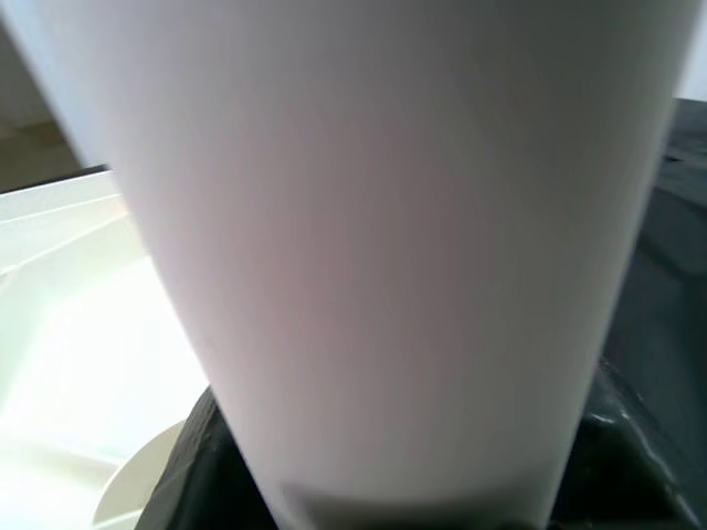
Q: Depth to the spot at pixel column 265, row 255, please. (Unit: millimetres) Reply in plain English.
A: Roughly 44 millimeters from the viewpoint.
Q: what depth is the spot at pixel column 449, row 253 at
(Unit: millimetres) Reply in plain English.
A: It's roughly 42 millimeters from the lens.
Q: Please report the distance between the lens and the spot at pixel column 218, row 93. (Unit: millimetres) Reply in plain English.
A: 38 millimeters, roughly.
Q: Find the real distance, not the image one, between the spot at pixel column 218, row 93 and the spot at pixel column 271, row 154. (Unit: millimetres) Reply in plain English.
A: About 7 millimeters.
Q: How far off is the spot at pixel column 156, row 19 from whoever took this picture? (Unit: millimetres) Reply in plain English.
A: The depth is 37 millimeters.
